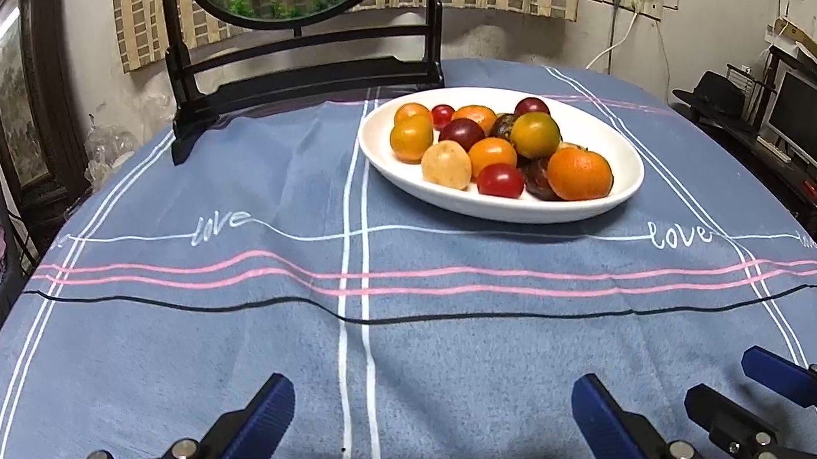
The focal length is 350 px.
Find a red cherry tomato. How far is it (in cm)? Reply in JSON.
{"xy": [500, 180], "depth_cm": 23.0}
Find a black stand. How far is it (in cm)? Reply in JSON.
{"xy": [300, 79], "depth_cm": 38.2}
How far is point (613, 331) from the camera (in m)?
0.181
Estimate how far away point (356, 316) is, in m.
0.189
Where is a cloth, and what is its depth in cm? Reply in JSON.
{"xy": [432, 314], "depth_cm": 18.9}
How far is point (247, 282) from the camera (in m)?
0.192
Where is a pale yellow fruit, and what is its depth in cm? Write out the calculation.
Location: (447, 165)
Edges: (422, 158), (472, 169)
Size in pixels = sqrt((472 - 422)^2 + (169 - 158)^2) = 51 px
Physical size ≈ 3.7 cm
Depth = focal length * physical size / size in pixels = 350 * 3.7 / 51 = 25.4 cm
